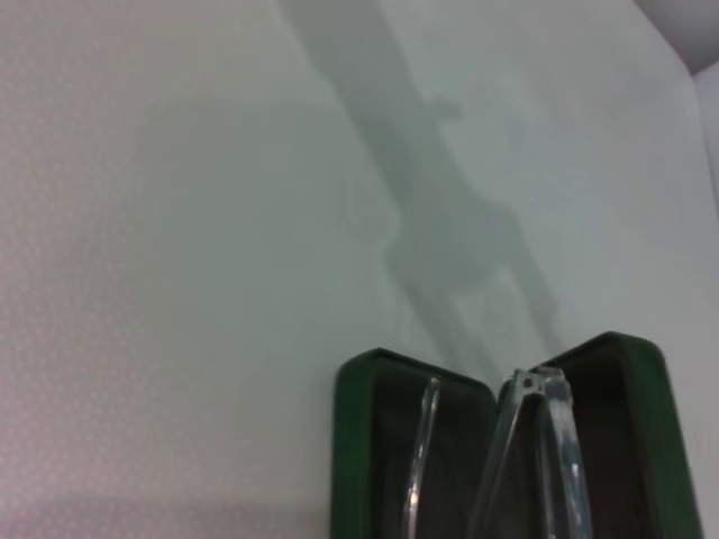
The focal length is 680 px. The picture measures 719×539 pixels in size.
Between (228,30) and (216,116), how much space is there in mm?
37

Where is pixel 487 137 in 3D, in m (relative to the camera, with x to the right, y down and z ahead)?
(0.059, -0.065, 0.333)

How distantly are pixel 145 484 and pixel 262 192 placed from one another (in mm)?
96

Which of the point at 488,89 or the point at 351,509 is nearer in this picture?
the point at 351,509

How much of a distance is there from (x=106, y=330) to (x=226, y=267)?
0.041 m

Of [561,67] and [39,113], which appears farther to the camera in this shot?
[561,67]

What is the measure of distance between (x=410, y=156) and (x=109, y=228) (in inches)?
5.50

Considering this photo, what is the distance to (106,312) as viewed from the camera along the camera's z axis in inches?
6.69

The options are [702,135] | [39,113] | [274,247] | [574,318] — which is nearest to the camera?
[39,113]

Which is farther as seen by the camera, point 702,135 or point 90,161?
point 702,135

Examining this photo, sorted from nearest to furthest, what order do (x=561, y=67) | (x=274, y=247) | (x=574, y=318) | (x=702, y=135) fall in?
(x=274, y=247) → (x=574, y=318) → (x=561, y=67) → (x=702, y=135)

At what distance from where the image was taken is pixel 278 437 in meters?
0.192

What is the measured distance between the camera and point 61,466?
152 millimetres

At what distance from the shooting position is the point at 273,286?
0.685ft

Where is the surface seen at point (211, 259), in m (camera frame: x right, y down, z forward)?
(-0.045, -0.003, 0.197)

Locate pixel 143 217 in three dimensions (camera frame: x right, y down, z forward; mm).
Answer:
(-61, -15, 186)

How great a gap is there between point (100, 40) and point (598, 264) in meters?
0.269

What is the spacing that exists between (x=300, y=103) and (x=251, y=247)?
6.7cm

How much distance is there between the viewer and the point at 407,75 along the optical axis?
11.88 inches

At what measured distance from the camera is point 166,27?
0.216 meters

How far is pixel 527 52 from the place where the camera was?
40.0 centimetres

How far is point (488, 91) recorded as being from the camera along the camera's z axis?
350mm

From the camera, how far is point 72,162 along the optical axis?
177 mm
